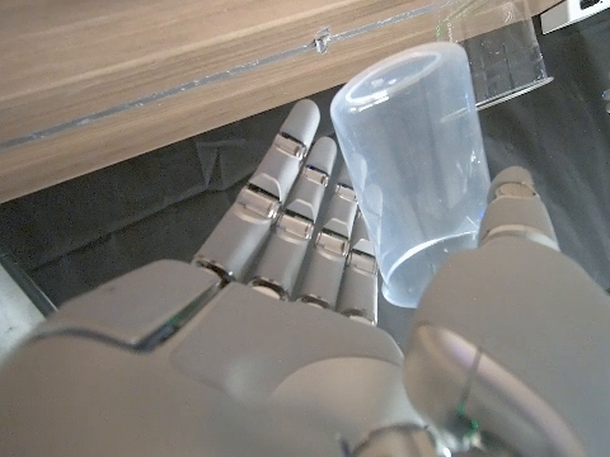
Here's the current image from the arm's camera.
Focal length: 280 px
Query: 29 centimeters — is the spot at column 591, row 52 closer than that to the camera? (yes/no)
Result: no
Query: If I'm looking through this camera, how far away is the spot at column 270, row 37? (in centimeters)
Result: 28 centimeters
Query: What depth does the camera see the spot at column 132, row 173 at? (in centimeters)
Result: 60 centimeters
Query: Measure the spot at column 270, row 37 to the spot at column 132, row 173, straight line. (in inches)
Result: 17 inches
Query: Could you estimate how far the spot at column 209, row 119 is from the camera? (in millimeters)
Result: 504 millimeters
